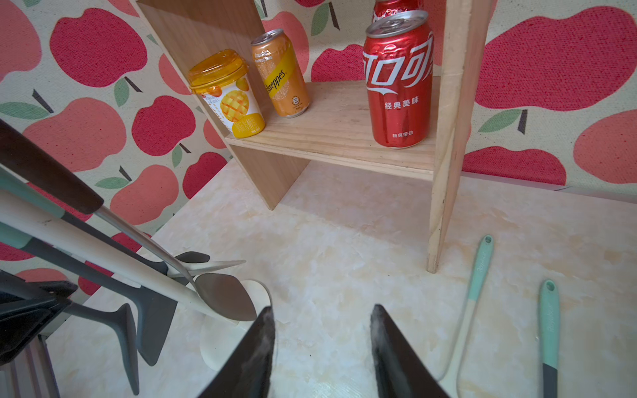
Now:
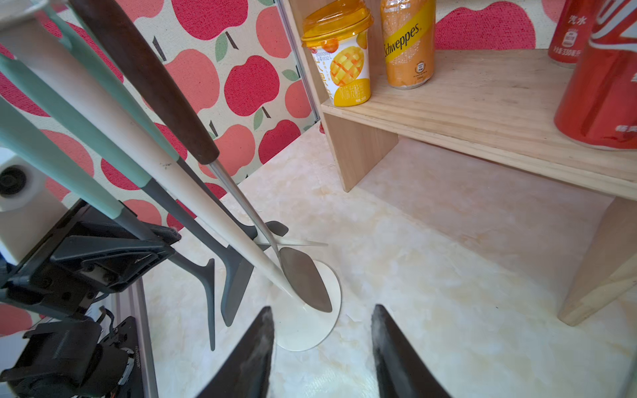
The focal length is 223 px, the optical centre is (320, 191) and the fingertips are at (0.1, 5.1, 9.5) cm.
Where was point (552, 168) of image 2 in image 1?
[374, 166]
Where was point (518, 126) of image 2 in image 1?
[357, 139]
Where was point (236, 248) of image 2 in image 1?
[149, 286]
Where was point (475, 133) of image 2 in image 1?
[332, 147]
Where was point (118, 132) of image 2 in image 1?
out of view
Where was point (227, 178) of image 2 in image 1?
[119, 223]
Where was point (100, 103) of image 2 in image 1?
out of view
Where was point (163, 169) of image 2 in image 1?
[43, 226]
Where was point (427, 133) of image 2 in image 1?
[302, 152]
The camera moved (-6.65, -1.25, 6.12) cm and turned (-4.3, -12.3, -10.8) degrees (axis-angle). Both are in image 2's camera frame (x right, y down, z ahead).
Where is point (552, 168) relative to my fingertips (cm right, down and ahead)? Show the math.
In image 1: (374, 166)
Lens distortion: small
Corrected for the turn = (374, 166) rotated by (4.3, 12.3, 10.8) degrees = (435, 163)
Shift in x = 435 − 552 = -117 px
Pixels from centre = 435 − 320 = 115 px
Depth = (focal length × move right − pixels from centre × move ahead) / shift = (223 × (-6.65) − 115 × 6.12) / (-117) = (-1482.95 − 703.8) / (-117) = -2186.75 / (-117) = 18.7 cm
Right of the camera ≈ 19.6 cm
Down from the camera ≈ -1.8 cm
Offset = (right, down, depth) − fingertips = (19.6, -1.8, 18.7) − (0.1, 5.1, 9.5) = (19.5, -6.9, 9.2) cm
Between the fingers? no
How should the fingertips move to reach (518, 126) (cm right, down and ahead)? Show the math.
In image 1: (357, 139)
Lens distortion: small
Corrected for the turn = (357, 139) rotated by (4.3, 12.3, 10.8) degrees = (422, 130)
Shift in x = 422 − 518 = -96 px
Pixels from centre = 422 − 320 = 102 px
Depth = (focal length × move right − pixels from centre × move ahead) / shift = (223 × (-6.65) − 102 × 6.12) / (-96) = (-1482.95 − 624.24) / (-96) = -2107.19 / (-96) = 21.9 cm
Right of the camera ≈ 19.5 cm
Down from the camera ≈ -5.9 cm
Offset = (right, down, depth) − fingertips = (19.5, -5.9, 21.9) − (0.1, 5.1, 9.5) = (19.4, -11.0, 12.4) cm
Between the fingers? no
